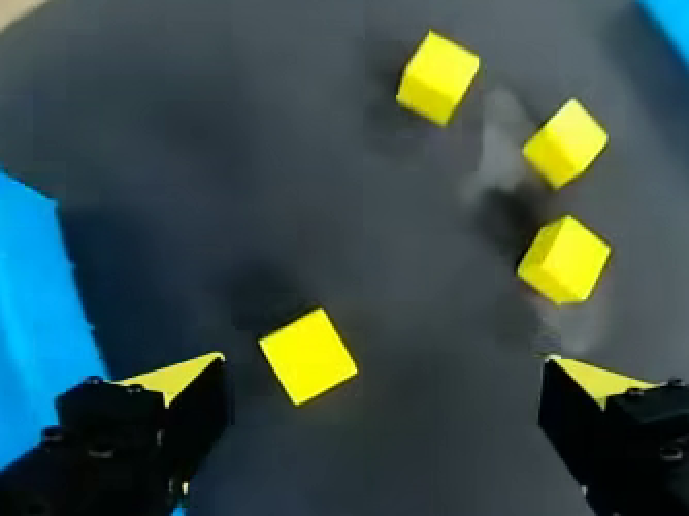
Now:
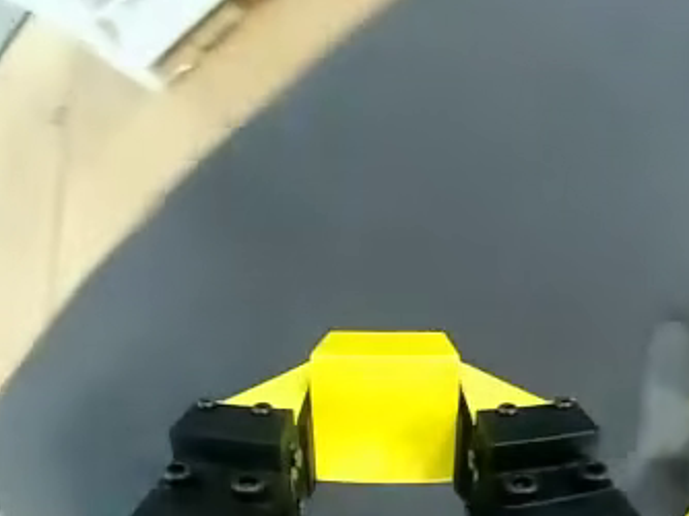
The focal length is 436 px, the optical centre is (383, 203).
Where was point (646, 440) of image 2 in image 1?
[484, 167]
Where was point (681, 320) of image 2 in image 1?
[513, 91]
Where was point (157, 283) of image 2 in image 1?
out of view
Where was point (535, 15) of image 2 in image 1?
out of view
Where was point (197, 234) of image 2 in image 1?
out of view
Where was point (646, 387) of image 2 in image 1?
[483, 126]
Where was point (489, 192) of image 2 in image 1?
out of view
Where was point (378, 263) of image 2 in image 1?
[299, 1]
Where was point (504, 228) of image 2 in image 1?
[392, 2]
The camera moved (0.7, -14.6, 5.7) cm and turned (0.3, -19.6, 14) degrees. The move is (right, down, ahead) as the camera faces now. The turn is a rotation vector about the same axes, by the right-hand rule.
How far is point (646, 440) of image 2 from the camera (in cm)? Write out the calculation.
Match in image 1: (484, 167)
Lens distortion: too large to triangulate
Depth by eye: about 14.7 cm
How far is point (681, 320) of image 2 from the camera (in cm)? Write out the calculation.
Match in image 1: (513, 91)
Lens distortion: too large to triangulate
Depth by eye: about 15.7 cm
